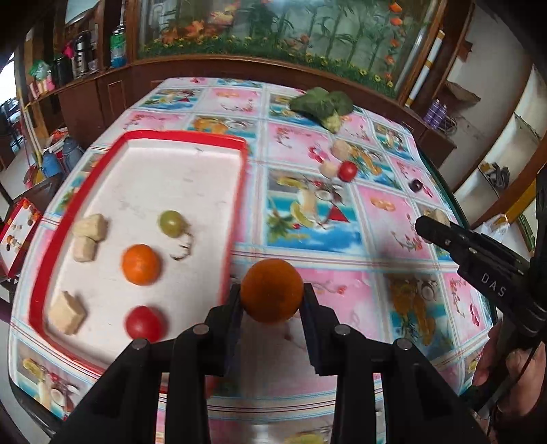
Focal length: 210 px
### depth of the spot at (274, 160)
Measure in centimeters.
The spot at (274, 160) sits about 29.7 centimeters away.

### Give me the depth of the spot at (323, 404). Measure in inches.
I'd estimate 5.3 inches.

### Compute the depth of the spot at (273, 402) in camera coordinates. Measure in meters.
I'd say 0.132 meters.

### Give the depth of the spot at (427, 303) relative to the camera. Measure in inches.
The camera is 8.4 inches from the spot at (427, 303).

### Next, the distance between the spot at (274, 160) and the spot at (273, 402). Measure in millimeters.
roughly 298 millimeters

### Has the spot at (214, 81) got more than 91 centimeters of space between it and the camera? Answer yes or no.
No.

